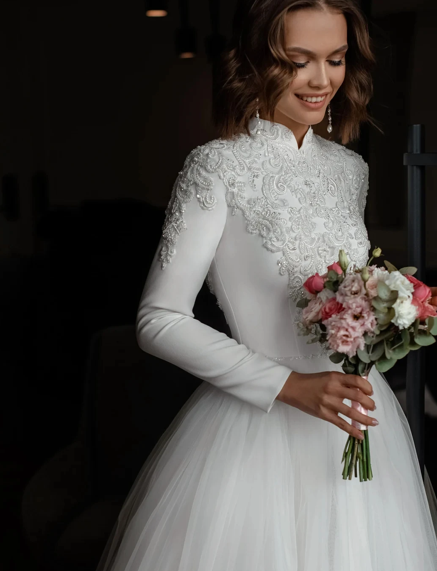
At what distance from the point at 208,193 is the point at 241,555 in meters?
0.73

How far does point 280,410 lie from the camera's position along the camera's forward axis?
1474mm

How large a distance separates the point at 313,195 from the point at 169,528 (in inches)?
30.4

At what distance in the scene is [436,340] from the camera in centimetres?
190

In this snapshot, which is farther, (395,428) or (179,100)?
(179,100)

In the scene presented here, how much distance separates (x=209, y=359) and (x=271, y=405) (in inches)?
6.0

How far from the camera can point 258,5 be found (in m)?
1.50

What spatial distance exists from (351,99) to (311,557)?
1053mm

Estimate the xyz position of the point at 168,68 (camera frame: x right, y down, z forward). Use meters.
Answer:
(-0.15, -0.67, 2.15)

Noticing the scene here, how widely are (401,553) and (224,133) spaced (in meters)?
0.96

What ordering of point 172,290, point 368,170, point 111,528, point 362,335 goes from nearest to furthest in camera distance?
point 362,335 → point 172,290 → point 368,170 → point 111,528

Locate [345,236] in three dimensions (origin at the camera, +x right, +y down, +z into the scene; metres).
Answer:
(0.28, -0.11, 1.53)

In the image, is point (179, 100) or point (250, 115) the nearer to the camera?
point (250, 115)

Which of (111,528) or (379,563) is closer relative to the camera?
(379,563)

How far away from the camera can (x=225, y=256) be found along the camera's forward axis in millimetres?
1510

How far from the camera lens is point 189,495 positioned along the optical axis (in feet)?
4.72

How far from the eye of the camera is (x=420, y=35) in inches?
74.9

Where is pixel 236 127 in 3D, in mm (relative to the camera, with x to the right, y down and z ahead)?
(41, -357, 1576)

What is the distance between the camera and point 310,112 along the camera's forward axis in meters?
1.54

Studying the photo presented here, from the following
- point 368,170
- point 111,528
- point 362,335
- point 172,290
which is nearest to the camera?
point 362,335

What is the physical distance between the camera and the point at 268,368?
54.6 inches

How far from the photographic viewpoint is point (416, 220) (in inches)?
65.5

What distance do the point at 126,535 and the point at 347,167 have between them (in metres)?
1.00
